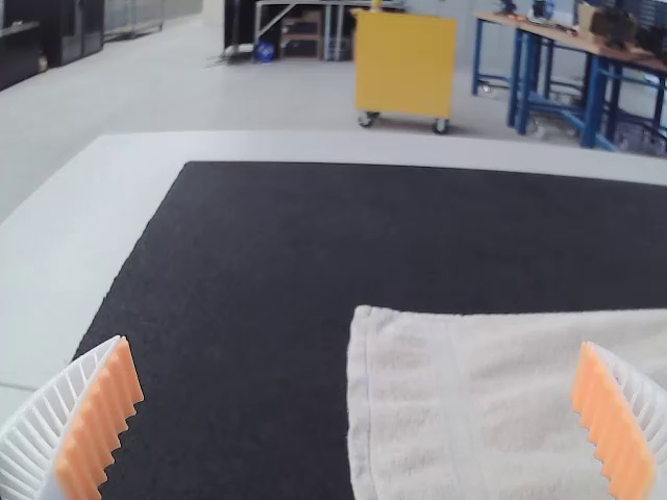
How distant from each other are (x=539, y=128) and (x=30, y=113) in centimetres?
387.5

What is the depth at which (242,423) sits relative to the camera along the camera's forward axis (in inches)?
14.71

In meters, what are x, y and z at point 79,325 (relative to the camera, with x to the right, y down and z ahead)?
(-0.252, 0.059, 0.460)

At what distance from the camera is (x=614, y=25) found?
8.062 feet

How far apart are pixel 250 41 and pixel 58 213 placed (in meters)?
5.109

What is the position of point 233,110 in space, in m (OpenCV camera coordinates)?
(-0.829, -0.987, 3.619)

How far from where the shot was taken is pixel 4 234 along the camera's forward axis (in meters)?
0.610

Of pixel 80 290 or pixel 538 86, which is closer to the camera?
pixel 80 290

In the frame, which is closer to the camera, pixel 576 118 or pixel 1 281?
pixel 1 281

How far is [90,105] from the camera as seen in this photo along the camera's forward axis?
12.437 ft

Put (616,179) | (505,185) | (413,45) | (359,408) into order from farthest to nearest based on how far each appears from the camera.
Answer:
(413,45) > (616,179) > (505,185) > (359,408)

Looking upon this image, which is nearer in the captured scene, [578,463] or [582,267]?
[578,463]

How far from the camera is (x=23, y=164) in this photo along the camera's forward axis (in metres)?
2.697

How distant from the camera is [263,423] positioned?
37.5 cm

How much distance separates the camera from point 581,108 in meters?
3.669

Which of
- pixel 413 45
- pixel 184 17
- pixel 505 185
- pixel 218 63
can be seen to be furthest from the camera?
pixel 184 17

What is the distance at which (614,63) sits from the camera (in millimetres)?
2501

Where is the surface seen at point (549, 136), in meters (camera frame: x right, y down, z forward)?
(1.260, -0.818, 3.556)

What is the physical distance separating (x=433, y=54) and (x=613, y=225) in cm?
280.1

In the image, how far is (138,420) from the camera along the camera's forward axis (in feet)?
1.192

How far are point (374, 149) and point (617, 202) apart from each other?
413 mm

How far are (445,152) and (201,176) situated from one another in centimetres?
41.1

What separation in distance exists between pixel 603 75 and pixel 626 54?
0.658 feet
